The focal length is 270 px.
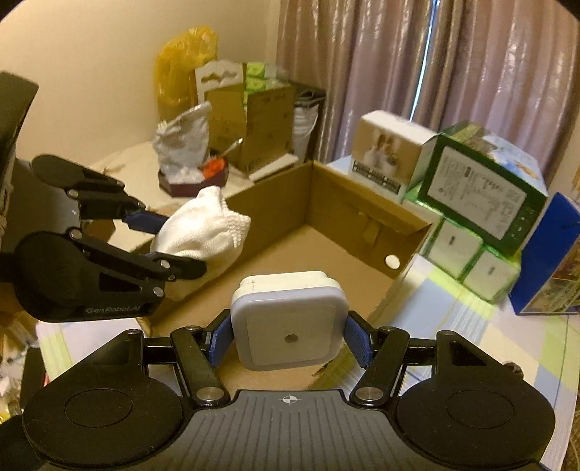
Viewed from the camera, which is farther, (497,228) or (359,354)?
(497,228)

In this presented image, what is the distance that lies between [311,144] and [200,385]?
1.836m

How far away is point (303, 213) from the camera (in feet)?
1.621

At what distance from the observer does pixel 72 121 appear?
39.90 inches

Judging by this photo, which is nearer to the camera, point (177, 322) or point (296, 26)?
point (177, 322)

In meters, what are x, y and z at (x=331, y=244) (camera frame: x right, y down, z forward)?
(0.076, -0.011, 0.479)

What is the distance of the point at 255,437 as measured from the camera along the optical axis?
0.044m

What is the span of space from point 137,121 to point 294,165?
1.007 meters

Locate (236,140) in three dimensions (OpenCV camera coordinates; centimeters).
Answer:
(-23.7, -50.0, 114.6)

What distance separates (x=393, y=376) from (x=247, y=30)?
2.079 m

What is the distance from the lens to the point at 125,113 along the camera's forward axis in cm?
124.0

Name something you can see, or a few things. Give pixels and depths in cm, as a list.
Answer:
- cloth (203,232): 19.5 cm

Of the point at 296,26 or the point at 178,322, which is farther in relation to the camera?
the point at 296,26

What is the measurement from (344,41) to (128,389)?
5.639 feet

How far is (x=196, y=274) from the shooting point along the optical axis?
7.91 inches

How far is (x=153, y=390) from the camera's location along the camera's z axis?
0.179 feet

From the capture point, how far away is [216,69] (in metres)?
1.218

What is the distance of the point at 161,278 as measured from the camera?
161mm
